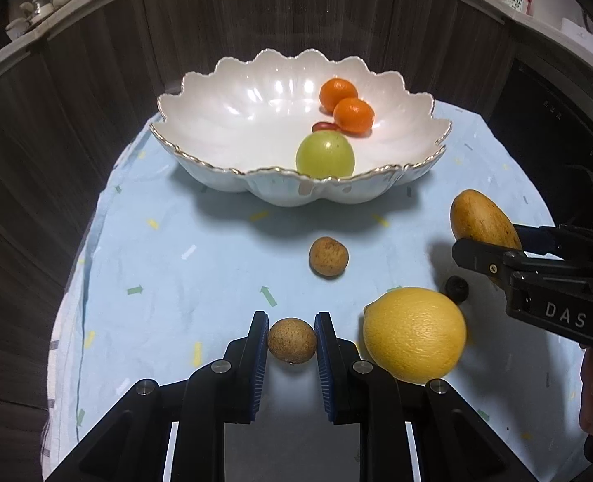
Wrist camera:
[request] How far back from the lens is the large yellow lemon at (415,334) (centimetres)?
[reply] 10.5 centimetres
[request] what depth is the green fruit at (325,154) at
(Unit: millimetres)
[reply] 180 millimetres
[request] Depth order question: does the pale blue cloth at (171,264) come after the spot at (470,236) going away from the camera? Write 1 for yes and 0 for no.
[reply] 1
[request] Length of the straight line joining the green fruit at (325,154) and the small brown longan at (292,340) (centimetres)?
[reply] 13.3 centimetres
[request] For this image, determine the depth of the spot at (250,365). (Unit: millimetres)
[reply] 76 millimetres
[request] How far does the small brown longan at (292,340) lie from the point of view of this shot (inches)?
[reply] 4.2 inches
